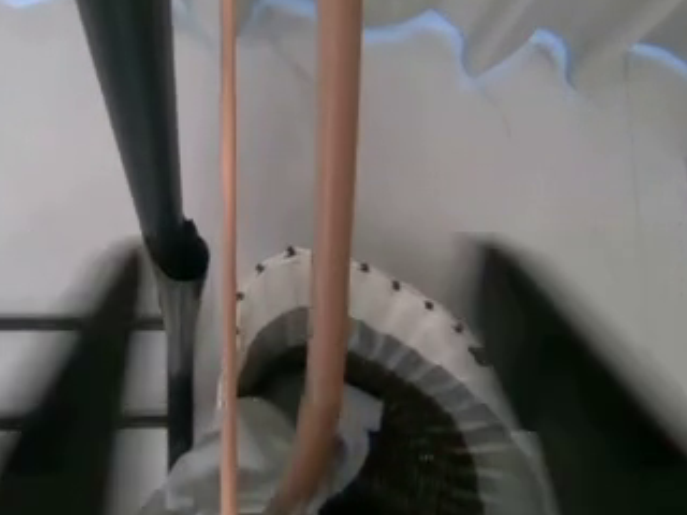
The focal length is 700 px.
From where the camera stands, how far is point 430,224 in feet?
3.830

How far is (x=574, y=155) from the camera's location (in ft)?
4.137

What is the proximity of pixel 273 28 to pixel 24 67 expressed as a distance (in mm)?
419

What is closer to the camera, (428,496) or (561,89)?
(428,496)

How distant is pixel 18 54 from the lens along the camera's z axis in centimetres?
107.4

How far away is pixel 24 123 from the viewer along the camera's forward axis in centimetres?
105.2

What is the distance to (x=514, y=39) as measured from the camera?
118.2 cm

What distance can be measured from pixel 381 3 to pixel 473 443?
69.5 centimetres

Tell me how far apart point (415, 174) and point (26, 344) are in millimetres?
675

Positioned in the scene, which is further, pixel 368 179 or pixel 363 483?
pixel 368 179

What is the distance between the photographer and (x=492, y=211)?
1.198 m

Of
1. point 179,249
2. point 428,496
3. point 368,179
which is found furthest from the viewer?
point 368,179

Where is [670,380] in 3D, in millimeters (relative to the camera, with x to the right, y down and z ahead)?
(525, 201, 1194)

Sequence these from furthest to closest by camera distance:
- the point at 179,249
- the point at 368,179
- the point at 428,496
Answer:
the point at 368,179, the point at 428,496, the point at 179,249

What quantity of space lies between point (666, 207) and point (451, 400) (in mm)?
649

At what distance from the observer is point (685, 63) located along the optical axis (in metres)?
1.332

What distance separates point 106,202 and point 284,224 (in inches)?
11.18

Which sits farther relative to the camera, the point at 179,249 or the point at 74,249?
the point at 74,249

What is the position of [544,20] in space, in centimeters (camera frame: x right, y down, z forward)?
(30.9, -37.4, 114.5)

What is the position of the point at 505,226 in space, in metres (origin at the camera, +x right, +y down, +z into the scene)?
(0.262, -0.052, 1.197)

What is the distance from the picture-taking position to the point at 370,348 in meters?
0.873

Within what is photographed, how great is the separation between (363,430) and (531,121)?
0.619 meters

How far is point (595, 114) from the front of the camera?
129.2 centimetres
